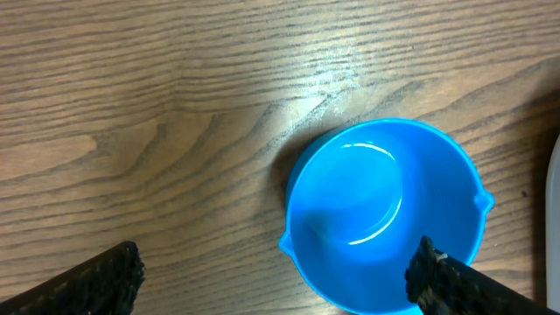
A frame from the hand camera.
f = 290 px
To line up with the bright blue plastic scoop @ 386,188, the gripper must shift right.
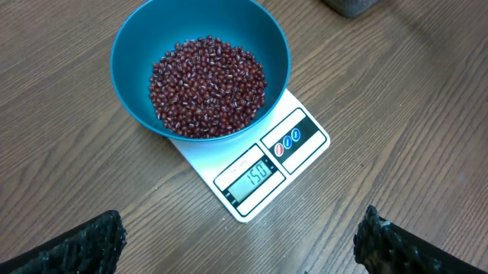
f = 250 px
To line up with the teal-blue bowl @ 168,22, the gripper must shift left.
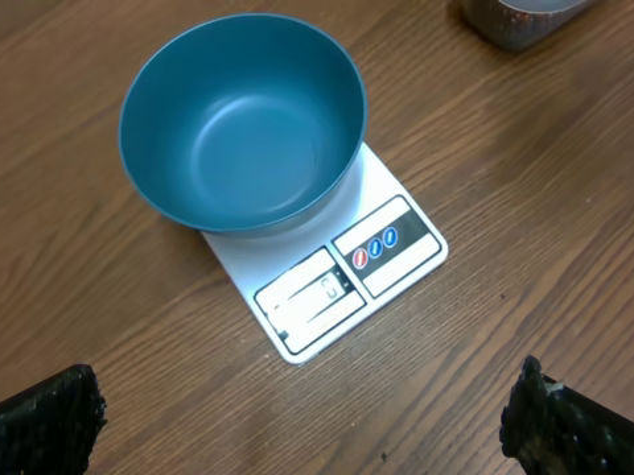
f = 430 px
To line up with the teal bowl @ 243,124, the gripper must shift left.
